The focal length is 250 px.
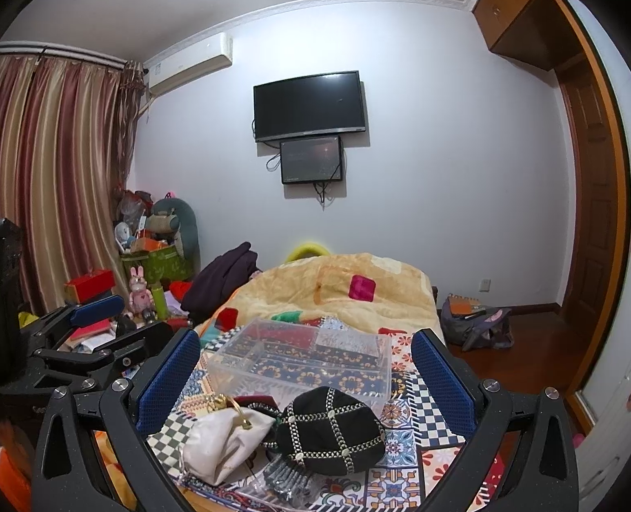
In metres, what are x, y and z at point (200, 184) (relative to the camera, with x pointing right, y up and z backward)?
(-0.893, 0.564, -1.777)

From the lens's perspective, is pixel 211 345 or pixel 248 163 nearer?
pixel 211 345

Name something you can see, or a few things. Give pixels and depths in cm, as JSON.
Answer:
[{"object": "patterned cloth", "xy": [409, 452], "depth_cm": 23.7}, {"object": "cap", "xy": [332, 432], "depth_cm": 21.8}, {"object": "bed", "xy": [397, 277], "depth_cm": 86.1}, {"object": "pouch", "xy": [226, 444], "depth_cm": 21.0}]

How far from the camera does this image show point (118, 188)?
5.456 ft

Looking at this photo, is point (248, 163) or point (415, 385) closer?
point (415, 385)

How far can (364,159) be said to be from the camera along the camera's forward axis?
1513 millimetres

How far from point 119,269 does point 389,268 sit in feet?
6.087

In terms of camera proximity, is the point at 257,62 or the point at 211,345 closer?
the point at 211,345

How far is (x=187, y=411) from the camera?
29.5 cm

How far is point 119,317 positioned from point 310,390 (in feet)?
2.863

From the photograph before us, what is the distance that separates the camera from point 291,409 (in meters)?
0.246

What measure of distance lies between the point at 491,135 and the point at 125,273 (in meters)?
2.860

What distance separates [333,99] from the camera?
1373 mm

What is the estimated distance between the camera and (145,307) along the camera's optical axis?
103.4cm

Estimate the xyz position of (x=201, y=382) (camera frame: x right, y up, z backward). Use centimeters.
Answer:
(-19.7, -22.0, -36.5)

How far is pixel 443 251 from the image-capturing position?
1.549 m

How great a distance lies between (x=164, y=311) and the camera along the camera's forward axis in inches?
41.60

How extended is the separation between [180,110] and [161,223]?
0.991 metres
